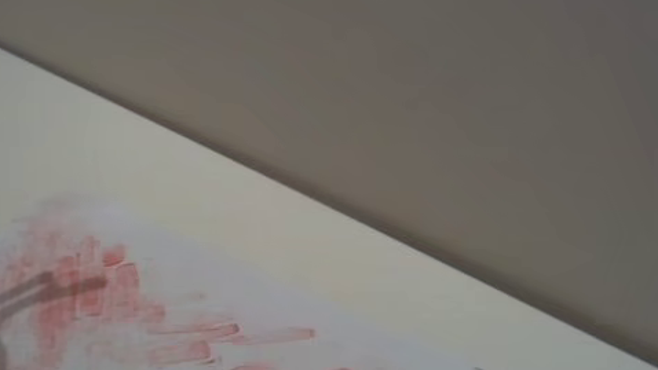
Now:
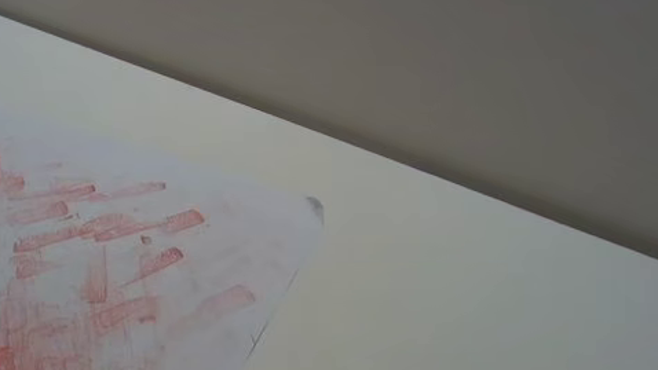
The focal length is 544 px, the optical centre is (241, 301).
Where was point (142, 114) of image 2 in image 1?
[288, 244]
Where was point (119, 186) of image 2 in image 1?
[264, 329]
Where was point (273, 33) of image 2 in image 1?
[446, 180]
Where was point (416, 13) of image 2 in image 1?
[635, 190]
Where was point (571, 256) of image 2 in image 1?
out of view
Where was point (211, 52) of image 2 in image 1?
[367, 185]
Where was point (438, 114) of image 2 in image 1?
[640, 292]
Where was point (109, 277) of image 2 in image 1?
out of view
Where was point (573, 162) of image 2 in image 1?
out of view
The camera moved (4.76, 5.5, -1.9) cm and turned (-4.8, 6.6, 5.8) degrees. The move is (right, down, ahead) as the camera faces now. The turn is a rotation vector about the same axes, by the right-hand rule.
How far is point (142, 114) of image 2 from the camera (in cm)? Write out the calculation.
Match in image 1: (288, 244)
Lens distortion: small
Corrected for the turn = (288, 244) rotated by (4.8, -6.6, -5.8) degrees = (217, 196)
Disparity in y = 196 - 114 = 82 px
Pixels from centre = 196 - 301 = -105 px
Depth = (focal length · move down - pixels from centre · move ahead) / disparity = (544 · 5.5 - (-105) · (-1.9)) / 82 = (2992 - 199.5) / 82 = 2792.5 / 82 = 34.1 cm
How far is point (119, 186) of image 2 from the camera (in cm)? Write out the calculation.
Match in image 1: (264, 329)
Lens distortion: small
Corrected for the turn = (264, 329) rotated by (4.8, -6.6, -5.8) degrees = (202, 284)
Disparity in y = 284 - 186 = 98 px
Pixels from centre = 284 - 301 = -17 px
Depth = (focal length · move down - pixels from centre · move ahead) / disparity = (544 · 5.5 - (-17) · (-1.9)) / 98 = (2992 - 32.3) / 98 = 2959.7 / 98 = 30.2 cm
